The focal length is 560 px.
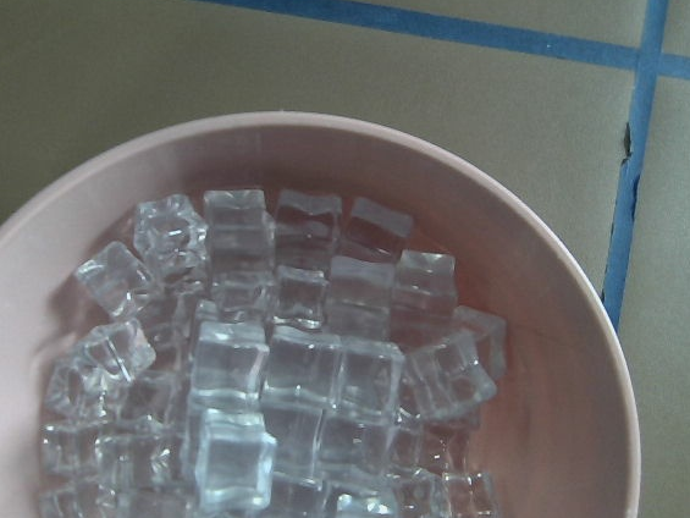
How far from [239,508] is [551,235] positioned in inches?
5.36

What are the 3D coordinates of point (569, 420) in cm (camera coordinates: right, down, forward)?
(7.3, 5.2, 18.4)

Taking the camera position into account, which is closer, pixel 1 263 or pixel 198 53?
pixel 1 263

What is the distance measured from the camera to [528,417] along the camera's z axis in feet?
0.671

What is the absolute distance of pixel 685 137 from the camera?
0.262m

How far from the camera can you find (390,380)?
197 millimetres

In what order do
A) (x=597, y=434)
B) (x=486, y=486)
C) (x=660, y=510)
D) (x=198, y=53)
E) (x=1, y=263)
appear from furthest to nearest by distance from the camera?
(x=660, y=510), (x=198, y=53), (x=486, y=486), (x=597, y=434), (x=1, y=263)

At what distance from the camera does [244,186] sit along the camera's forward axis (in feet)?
0.630

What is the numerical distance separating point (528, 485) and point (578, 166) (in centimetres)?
14.0

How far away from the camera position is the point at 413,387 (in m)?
0.200

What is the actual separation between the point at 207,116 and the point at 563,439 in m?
0.184

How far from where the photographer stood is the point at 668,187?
26.3 centimetres

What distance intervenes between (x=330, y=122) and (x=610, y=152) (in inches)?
6.56

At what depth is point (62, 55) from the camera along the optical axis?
0.231 metres

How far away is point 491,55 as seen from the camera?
0.819 ft

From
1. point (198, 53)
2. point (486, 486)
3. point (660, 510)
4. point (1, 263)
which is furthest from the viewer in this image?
point (660, 510)

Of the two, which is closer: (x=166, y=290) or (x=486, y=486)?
(x=166, y=290)

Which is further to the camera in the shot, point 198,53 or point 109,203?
point 198,53

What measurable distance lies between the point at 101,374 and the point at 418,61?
0.179 metres

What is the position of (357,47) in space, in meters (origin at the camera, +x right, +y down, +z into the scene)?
(0.005, -0.091, 0.243)

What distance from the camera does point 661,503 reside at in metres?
0.273

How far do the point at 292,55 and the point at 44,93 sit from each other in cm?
10.4

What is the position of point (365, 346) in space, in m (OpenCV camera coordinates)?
(0.007, 0.030, 0.195)
